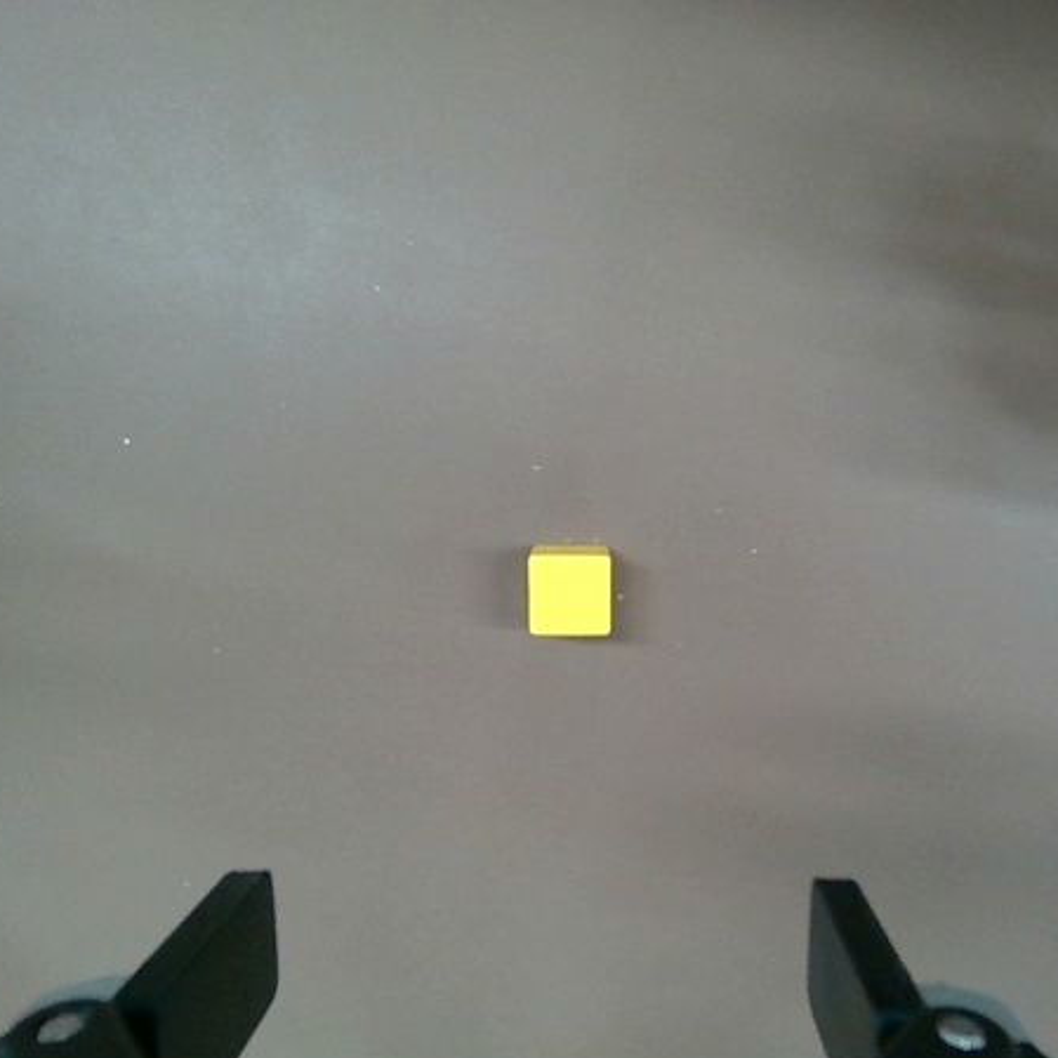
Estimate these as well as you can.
Not the length, the width: how wide is the block seen at 571,592, in cm? Leave out the unit. 5.4
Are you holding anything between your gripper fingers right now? No, there is nothing held between my gripper fingers.
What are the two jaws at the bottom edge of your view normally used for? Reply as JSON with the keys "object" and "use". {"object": "gripper jaws", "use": "grasping and holding objects"}
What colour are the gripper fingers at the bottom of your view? The gripper fingers are black.
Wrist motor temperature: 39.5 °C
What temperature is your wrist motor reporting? My wrist motor is reporting 39.5 °C.
